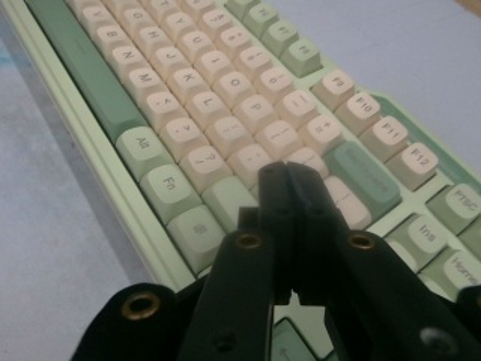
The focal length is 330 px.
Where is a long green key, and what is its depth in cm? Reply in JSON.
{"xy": [361, 179], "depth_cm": 14.3}
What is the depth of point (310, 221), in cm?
7.8
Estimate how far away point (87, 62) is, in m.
0.161
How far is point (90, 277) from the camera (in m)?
0.133
